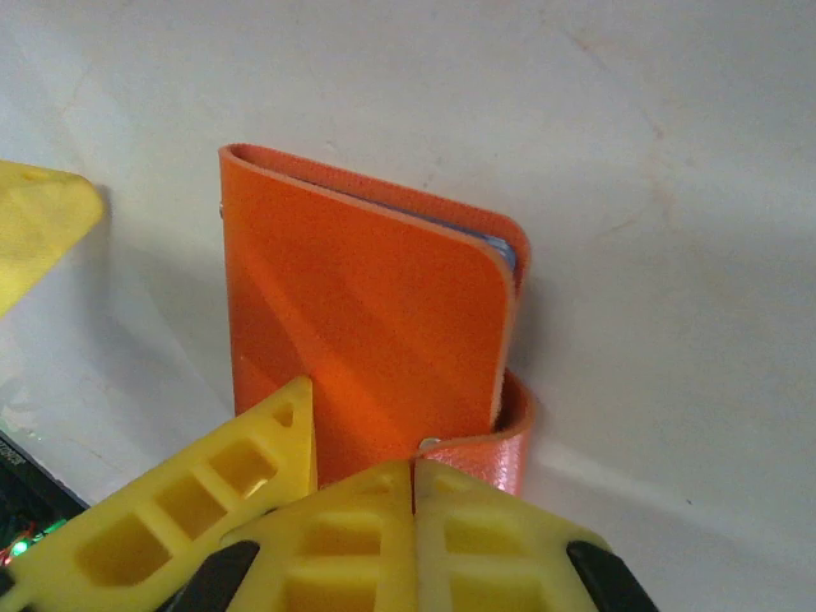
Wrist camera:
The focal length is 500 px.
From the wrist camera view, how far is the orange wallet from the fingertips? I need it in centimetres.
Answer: 3.9
